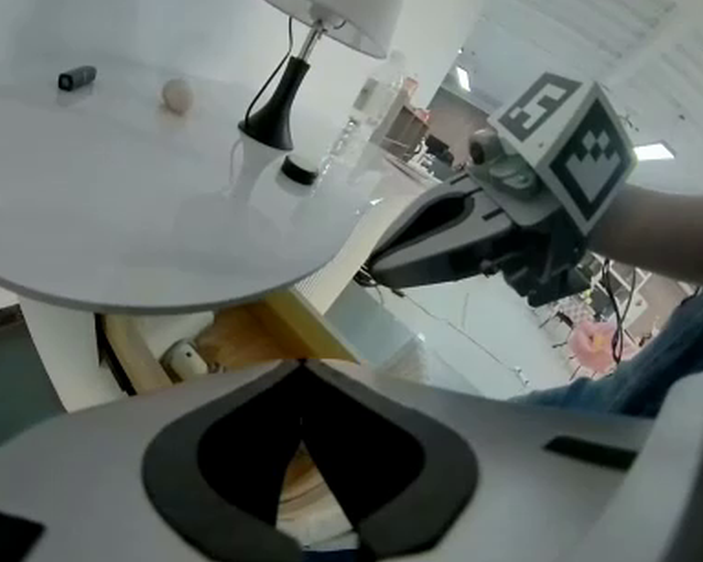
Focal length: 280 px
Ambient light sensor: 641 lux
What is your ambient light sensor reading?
641 lux.
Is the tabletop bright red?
No, it's white.
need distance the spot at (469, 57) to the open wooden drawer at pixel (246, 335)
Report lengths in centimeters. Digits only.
496.1
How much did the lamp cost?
I can't tell the lamp's price from a photo.
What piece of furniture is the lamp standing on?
The white table.
